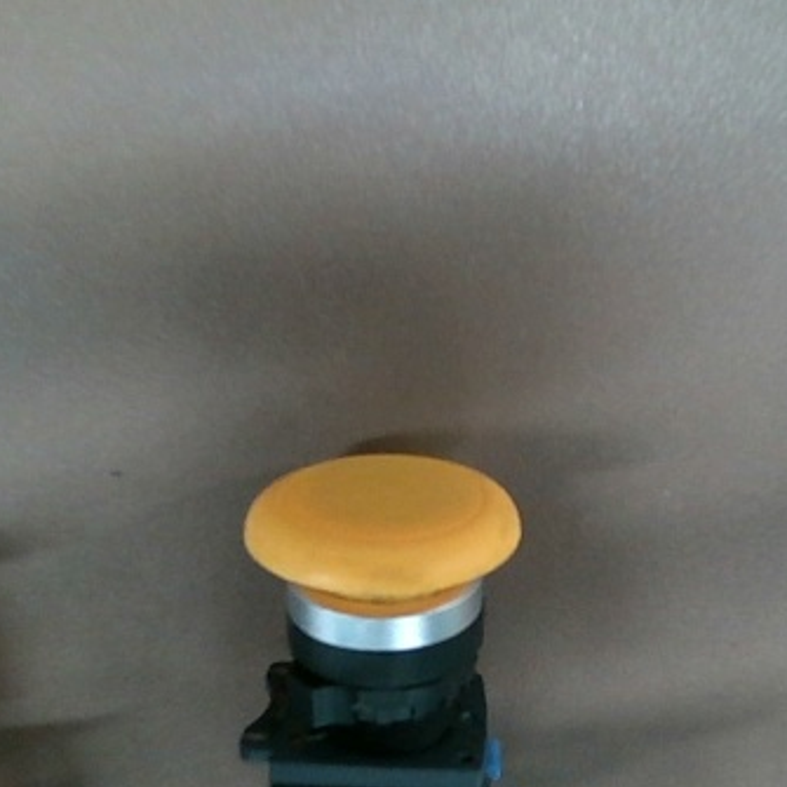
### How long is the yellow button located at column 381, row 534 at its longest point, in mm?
Roughly 39 millimeters.

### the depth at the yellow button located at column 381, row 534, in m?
Roughly 0.13 meters.

